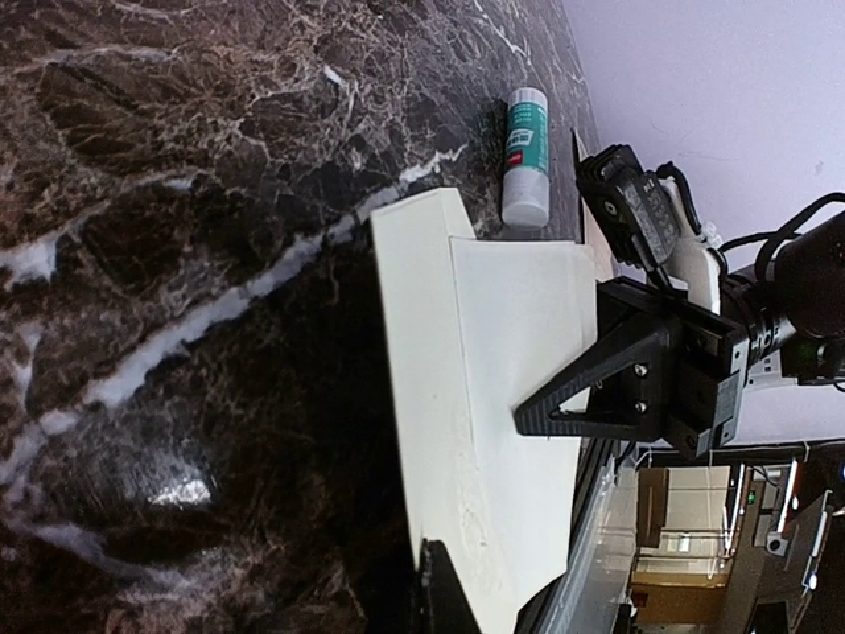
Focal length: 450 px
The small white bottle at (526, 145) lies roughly 197 millimeters from the fingertips.
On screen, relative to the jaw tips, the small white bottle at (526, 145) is higher.
